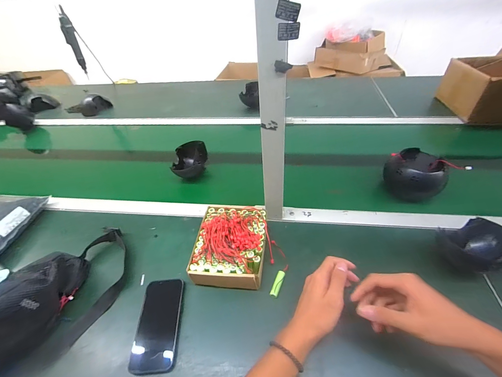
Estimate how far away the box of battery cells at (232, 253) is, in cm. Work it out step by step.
Edges: (227, 205), (227, 288)
Real size across the view ≈ 16.8 cm
Size in the image = 288 - 205 = 83 px
Focal length ≈ 240 px
Distance = focal length * real size / size in the image = 240 * 16.8 / 83 = 48.6 cm
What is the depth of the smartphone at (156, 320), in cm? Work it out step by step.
Edges: (165, 279), (149, 374)
Real size across the view ≈ 16.9 cm
Size in the image = sqrt((165 - 149)^2 + (374 - 279)^2) = 96 px
Distance = focal length * real size / size in the image = 240 * 16.9 / 96 = 42.2 cm
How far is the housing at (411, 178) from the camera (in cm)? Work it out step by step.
Edges: (382, 174), (448, 174)
Real size across the view ≈ 16.0 cm
Size in the image = 448 - 382 = 66 px
Distance = focal length * real size / size in the image = 240 * 16.0 / 66 = 58.2 cm
